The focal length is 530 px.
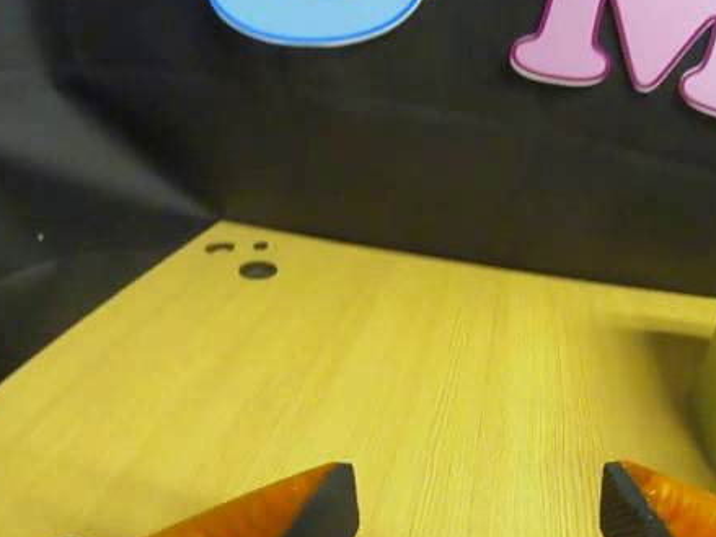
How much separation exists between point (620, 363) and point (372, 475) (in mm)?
341

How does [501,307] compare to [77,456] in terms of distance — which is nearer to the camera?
[77,456]

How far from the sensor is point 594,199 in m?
0.619

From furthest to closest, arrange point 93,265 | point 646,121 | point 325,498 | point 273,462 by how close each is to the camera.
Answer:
point 93,265 > point 646,121 > point 273,462 > point 325,498

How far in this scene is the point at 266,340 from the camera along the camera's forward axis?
22.93 inches

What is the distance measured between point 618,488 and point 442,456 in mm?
324

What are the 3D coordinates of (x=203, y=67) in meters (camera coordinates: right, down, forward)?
(-0.223, -0.298, 0.642)

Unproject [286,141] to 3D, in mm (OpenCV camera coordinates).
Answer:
(-104, -194, 695)

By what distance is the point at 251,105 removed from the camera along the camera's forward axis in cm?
66.8

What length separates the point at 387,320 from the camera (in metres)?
0.635

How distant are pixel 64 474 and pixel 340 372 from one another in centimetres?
30.4

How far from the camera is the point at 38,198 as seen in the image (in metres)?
0.709

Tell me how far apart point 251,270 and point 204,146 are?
0.215m

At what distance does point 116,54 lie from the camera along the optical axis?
2.128 ft

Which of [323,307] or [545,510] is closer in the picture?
[545,510]

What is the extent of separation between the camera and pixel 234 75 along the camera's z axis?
644 mm

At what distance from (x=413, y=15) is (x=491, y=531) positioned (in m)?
0.602

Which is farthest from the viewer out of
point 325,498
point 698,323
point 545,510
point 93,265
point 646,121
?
point 93,265

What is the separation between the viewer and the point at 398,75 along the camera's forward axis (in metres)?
0.597

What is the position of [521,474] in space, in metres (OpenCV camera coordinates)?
(0.131, 0.204, 0.403)

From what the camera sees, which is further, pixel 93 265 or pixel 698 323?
pixel 93 265

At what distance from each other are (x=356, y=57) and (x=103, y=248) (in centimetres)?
53.1

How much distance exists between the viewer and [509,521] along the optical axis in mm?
356
